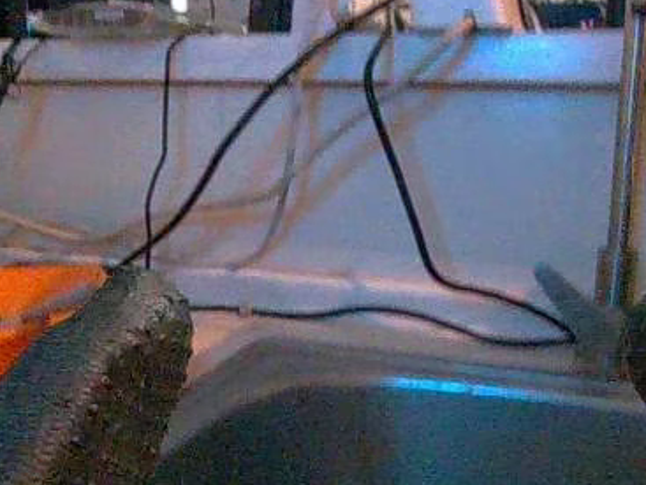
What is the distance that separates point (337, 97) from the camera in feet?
1.761

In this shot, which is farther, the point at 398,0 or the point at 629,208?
the point at 398,0

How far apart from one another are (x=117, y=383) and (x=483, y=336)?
1.557 ft

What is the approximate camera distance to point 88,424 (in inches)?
2.69

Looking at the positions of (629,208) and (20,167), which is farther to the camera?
(20,167)

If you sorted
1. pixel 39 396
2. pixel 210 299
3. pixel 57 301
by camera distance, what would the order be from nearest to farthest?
pixel 39 396 < pixel 57 301 < pixel 210 299

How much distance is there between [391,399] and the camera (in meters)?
0.475

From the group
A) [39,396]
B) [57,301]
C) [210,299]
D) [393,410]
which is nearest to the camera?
[39,396]

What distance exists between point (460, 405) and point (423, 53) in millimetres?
243

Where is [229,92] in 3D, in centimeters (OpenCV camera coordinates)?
(-7.3, -11.9, 57.2)

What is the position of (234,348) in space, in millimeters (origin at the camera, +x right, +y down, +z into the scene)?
(-64, 78, 526)

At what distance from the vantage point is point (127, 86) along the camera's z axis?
0.613 metres

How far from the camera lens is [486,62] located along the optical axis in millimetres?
490

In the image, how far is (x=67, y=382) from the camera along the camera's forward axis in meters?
0.070

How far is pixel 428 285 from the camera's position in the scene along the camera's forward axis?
0.548 meters

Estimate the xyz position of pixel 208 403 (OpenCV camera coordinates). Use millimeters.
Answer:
(-70, 99, 441)

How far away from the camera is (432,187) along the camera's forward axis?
0.524 meters

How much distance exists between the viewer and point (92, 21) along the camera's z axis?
1.853ft

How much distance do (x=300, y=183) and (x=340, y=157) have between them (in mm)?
41

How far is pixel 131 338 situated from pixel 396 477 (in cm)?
42.9

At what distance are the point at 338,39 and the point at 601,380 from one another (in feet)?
0.999

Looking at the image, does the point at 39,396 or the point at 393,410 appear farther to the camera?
the point at 393,410
